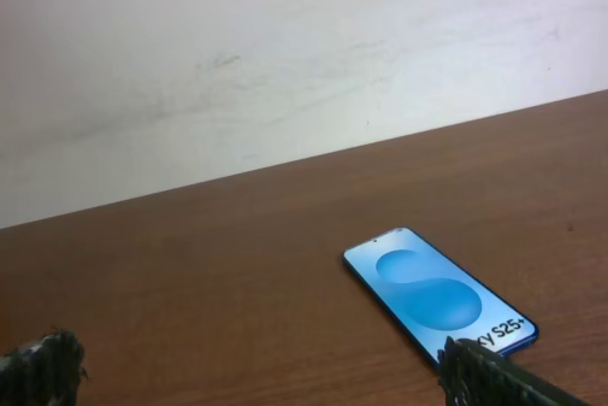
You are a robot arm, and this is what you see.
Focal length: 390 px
Can you tell me the distance from the gripper's fingers to the phone? I need it in metres.
0.250 m in a straight line.

